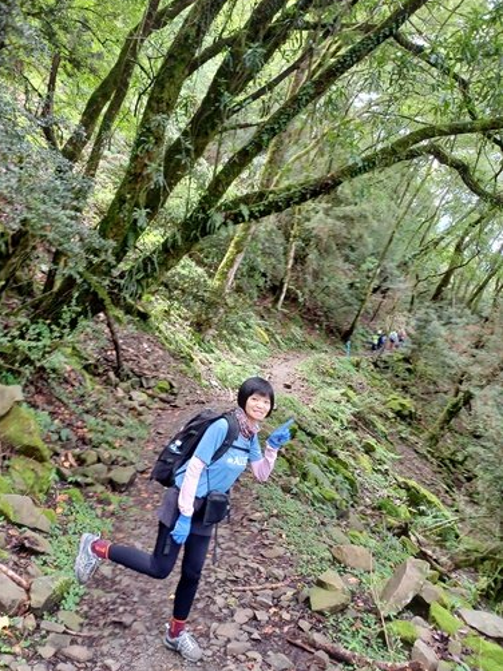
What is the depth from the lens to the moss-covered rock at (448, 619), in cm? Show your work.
Edge pixels: (430, 605), (459, 631)
Real size across the line of sight ≈ 32.8 cm
Apparent size = √((459 - 430)² + (631 - 605)²) = 39 px
Focal length ≈ 560 px
Distance from the camera = focal length × real size / apparent size = 560 × 32.8 / 39 = 471.0 cm
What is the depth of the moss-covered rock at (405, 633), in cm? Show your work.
Edge pixels: (390, 621), (418, 638)
Real size across the line of sight ≈ 24.5 cm
Apparent size = √((418 - 390)² + (638 - 621)²) = 33 px
Distance from the camera = focal length × real size / apparent size = 560 × 24.5 / 33 = 415.8 cm
